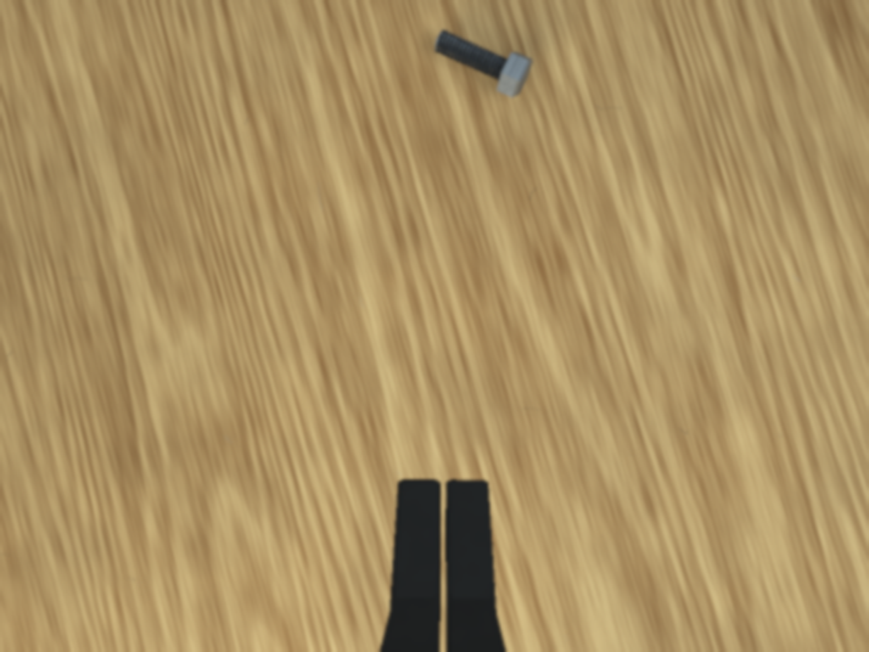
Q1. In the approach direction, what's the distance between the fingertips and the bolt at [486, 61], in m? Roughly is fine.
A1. around 0.20 m

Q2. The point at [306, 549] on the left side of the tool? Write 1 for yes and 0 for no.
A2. 1

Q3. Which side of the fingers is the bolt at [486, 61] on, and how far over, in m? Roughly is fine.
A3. right 0.02 m

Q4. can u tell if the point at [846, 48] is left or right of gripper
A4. right

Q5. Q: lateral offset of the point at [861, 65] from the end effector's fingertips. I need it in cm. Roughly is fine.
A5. right 17 cm

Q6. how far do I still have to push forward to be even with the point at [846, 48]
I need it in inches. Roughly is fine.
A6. around 8 in

